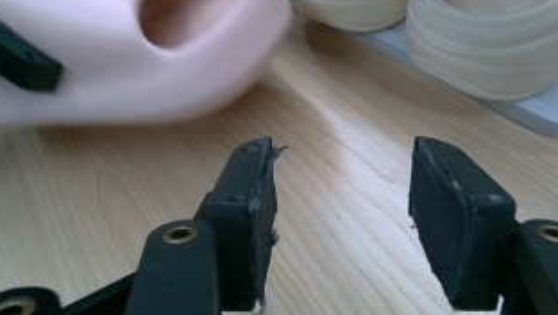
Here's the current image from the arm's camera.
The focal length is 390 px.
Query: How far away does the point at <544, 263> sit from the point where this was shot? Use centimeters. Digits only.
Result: 5.8
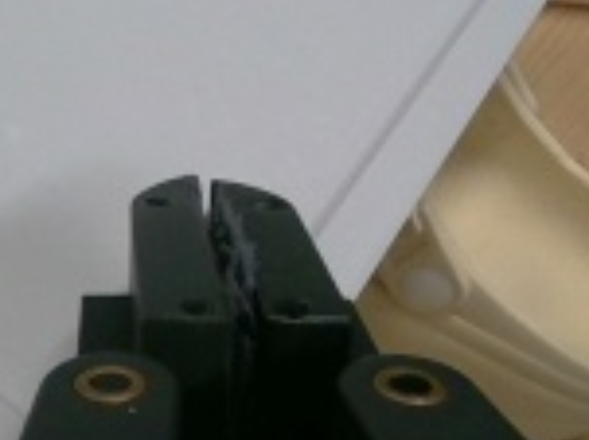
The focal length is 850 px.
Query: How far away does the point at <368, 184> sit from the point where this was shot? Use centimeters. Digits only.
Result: 13.2
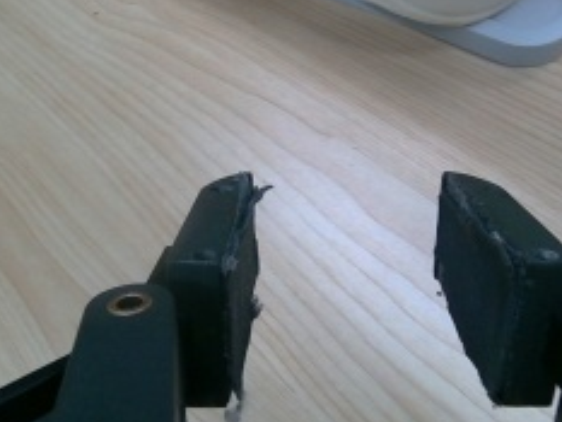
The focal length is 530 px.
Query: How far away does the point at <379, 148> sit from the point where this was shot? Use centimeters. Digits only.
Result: 21.6
